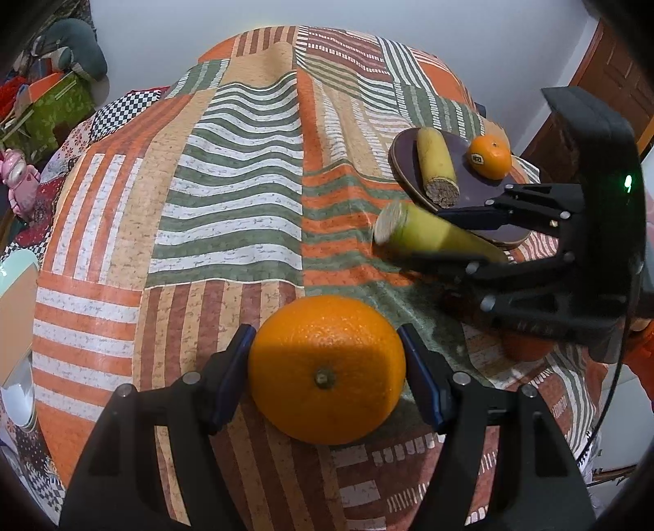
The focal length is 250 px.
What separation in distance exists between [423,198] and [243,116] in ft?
0.697

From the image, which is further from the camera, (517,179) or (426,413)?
(517,179)

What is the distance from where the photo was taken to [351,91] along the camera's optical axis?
1.052 feet

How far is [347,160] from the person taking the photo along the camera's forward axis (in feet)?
0.670

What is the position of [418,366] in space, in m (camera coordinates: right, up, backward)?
(0.033, -0.038, -0.083)

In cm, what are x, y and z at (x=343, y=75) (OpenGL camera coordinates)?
(2.6, 30.9, -32.7)

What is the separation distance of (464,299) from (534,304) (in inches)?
2.49

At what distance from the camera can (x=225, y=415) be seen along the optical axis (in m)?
0.066

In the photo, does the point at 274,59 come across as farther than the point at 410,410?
Yes

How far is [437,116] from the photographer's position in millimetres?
379

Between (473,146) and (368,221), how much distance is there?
0.202m

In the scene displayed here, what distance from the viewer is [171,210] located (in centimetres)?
17.0

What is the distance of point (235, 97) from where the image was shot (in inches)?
9.46

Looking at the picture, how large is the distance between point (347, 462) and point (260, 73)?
1.452ft

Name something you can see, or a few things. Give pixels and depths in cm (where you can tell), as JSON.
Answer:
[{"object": "plate", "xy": [478, 188], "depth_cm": 25.6}, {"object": "striped tablecloth", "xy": [229, 196], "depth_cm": 18.5}, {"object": "pale bowl", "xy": [20, 398]}]

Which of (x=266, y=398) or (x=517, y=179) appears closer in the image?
(x=266, y=398)

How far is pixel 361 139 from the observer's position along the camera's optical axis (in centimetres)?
26.2

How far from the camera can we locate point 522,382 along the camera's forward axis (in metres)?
0.130
